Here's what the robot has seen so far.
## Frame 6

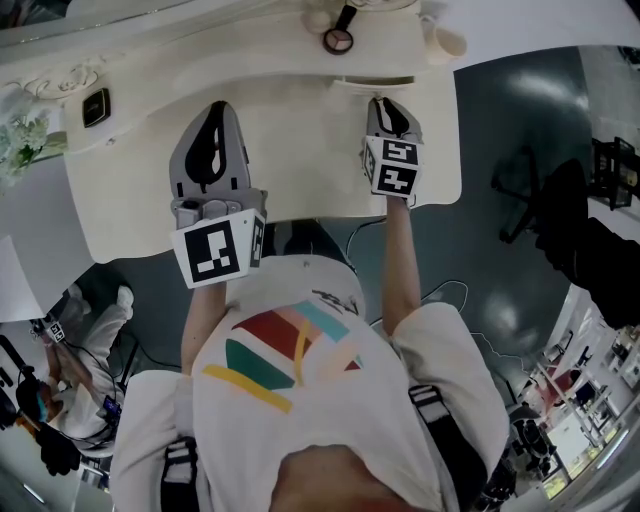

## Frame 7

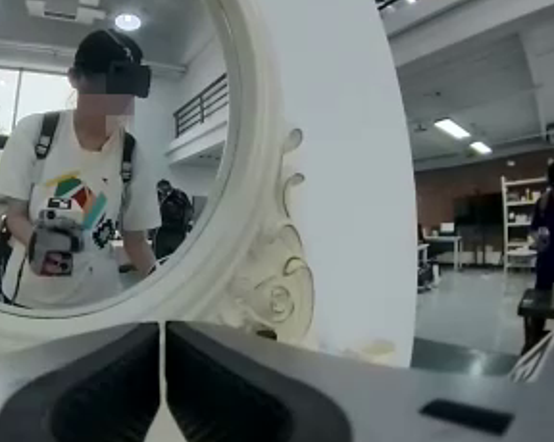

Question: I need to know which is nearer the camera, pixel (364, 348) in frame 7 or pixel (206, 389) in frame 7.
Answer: Pixel (206, 389) in frame 7

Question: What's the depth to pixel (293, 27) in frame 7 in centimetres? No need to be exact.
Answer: About 46cm

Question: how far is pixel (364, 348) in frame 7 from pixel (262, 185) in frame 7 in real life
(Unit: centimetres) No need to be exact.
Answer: About 32cm

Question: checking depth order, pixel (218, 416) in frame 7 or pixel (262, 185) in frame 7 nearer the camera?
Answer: Pixel (218, 416) in frame 7

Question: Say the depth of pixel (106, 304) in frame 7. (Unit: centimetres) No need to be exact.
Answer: About 25cm

